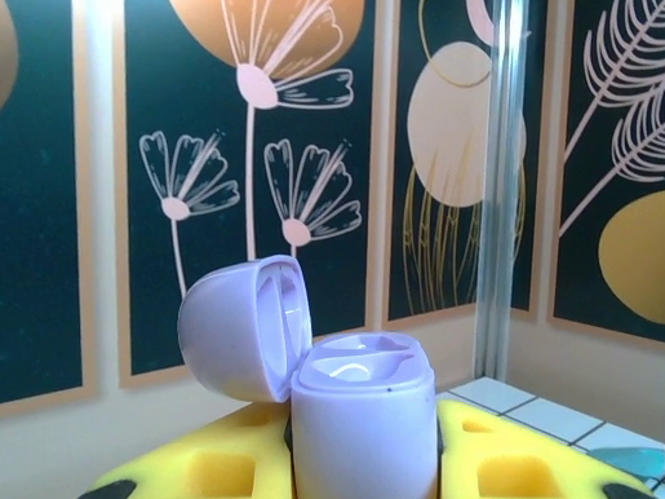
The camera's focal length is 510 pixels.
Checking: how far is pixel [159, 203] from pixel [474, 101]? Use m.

0.521 meters

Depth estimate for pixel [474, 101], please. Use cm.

79.3 centimeters

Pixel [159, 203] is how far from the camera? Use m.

0.513 meters

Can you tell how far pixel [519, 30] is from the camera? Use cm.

78.4 centimeters

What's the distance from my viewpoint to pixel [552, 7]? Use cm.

75.0 centimeters

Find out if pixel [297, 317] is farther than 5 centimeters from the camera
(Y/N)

Y

